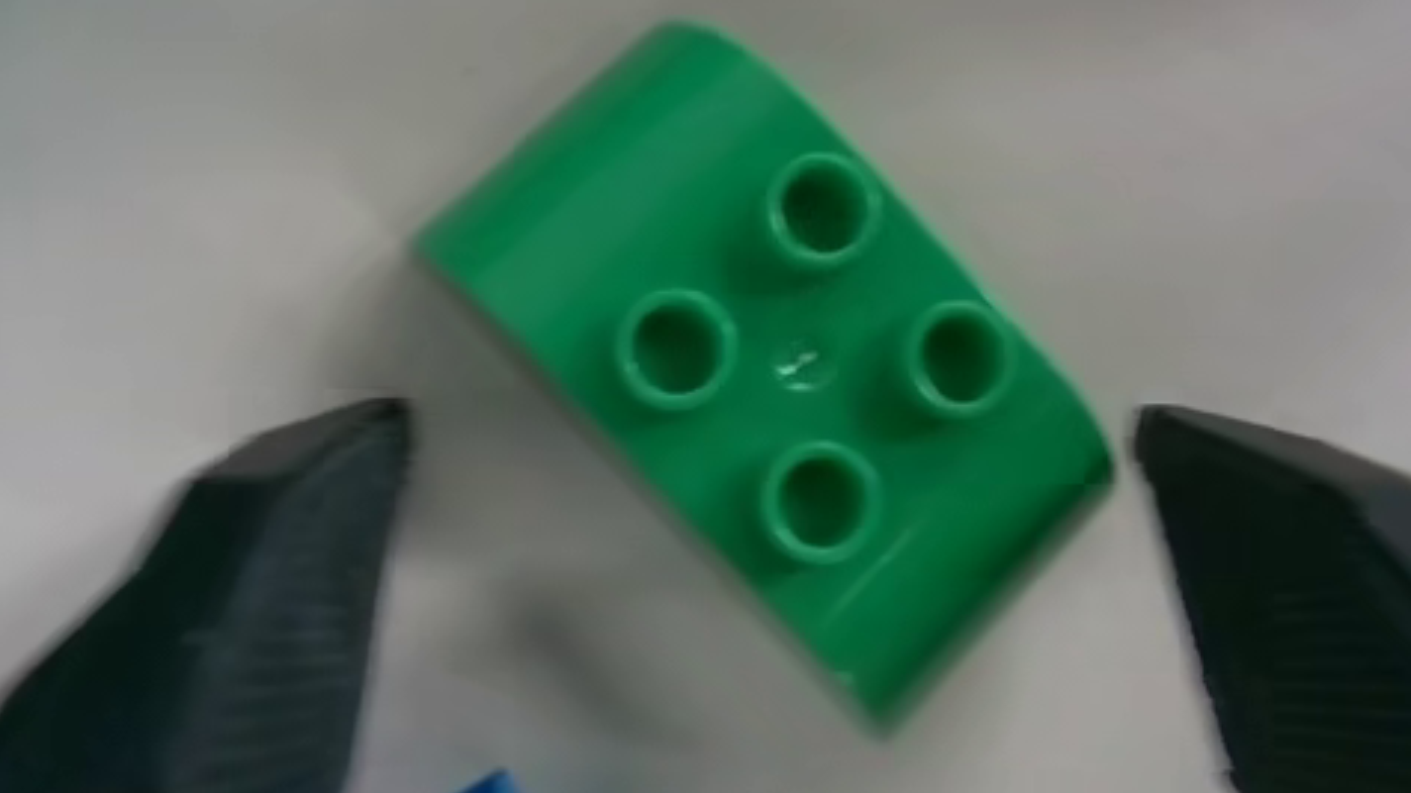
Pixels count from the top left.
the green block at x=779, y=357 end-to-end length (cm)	6
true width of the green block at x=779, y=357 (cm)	3
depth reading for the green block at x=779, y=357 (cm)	10
